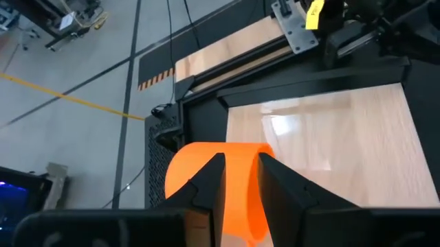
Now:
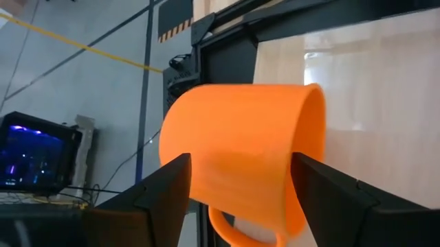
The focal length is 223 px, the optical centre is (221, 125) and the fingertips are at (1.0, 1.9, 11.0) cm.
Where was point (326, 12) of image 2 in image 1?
[273, 91]
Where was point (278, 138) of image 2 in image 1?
[241, 179]
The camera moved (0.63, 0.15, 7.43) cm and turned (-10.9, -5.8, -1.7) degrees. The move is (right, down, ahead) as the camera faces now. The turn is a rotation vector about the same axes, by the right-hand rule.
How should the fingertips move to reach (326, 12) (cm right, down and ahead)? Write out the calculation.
In image 1: (273, 91)
Lens distortion: small
With the camera's turn undone = (273, 91) rotated by (10.9, 5.8, 1.7) degrees = (303, 46)
Shift in y = 46 - 12 = 34 px
Pixels from centre = 46 - 125 = -79 px
Depth = (focal length · move down - pixels from centre · move ahead) / shift = (223 · 0.15 - (-79) · 7.43) / 34 = (33.45 - (-586.97)) / 34 = 620.42 / 34 = 18.2 cm
Right of the camera ≈ 8.7 cm
Down from the camera ≈ -9.4 cm
Offset = (right, down, depth) - fingertips = (8.7, -9.4, 18.2) - (1.0, 1.9, 11.0) = (7.7, -11.3, 7.2) cm
Between the fingers? no
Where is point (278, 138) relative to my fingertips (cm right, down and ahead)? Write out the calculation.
In image 1: (241, 179)
Lens distortion: small
With the camera's turn undone = (241, 179) rotated by (10.9, 5.8, 1.7) degrees = (262, 137)
Shift in x = 262 - 278 = -16 px
Pixels from centre = 262 - 221 = 41 px
Depth = (focal length · move right - pixels from centre · move ahead) / shift = (223 · 0.63 - 41 · 7.43) / (-16) = (140.49 - 304.63) / (-16) = -164.14 / (-16) = 10.3 cm
Right of the camera = (x - centre x) · depth / focal length = (278 - 221) · 10.3 / 223 = 2.6 cm
Down from the camera = (y - centre y) · depth / focal length = (138 - 125) · 10.3 / 223 = 0.6 cm
Offset = (right, down, depth) - fingertips = (2.6, 0.6, 10.3) - (1.0, 1.9, 11.0) = (1.6, -1.3, -0.7) cm
Between the fingers? maybe
